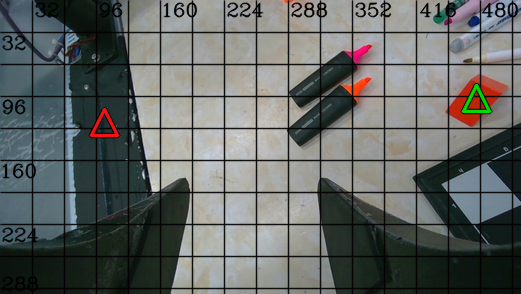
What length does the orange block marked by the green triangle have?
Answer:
The object referred to as the orange block marked by the green triangle is roughly 4.4 cm long.
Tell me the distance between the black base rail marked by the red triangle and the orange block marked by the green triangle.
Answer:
Between the black base rail marked by the red triangle and the orange block marked by the green triangle, the distance is 45.7 cm.
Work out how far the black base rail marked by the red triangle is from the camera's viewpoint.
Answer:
Seen from the camera, the black base rail marked by the red triangle lies at a depth of 40.1 cm.
